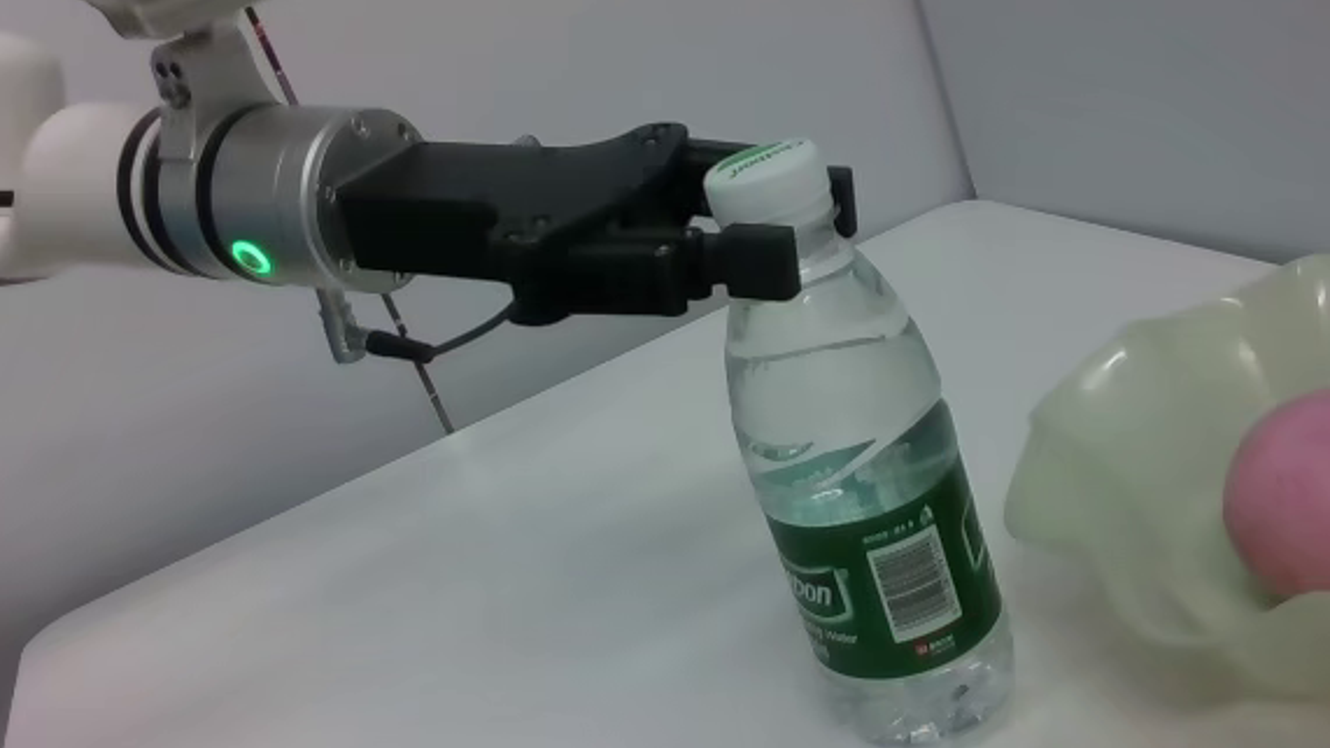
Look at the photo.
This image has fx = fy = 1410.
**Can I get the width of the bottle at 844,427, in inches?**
Best guess: 2.3 inches.

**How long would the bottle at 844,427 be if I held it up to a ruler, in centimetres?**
It comes to about 17.8 centimetres.

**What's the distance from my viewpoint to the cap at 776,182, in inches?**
13.8 inches from the camera.

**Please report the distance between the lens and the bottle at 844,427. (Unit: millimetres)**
Estimated at 373 millimetres.

